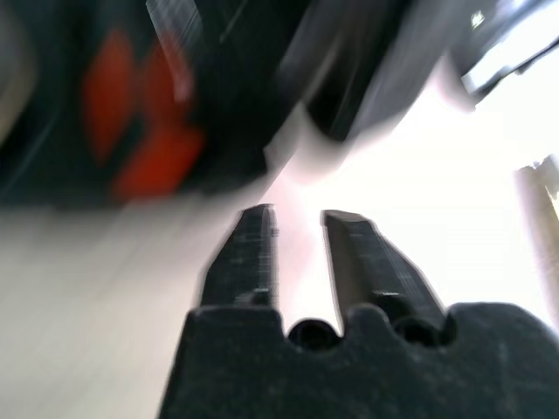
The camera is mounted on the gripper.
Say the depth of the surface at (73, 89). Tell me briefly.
Approximately 11.1 cm.
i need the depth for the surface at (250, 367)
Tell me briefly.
That's 5.1 cm.
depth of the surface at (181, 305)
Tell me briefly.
The surface at (181, 305) sits about 11.8 cm away.
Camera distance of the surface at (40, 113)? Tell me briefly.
About 10.8 cm from the camera.
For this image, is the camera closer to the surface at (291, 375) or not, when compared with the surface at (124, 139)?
yes
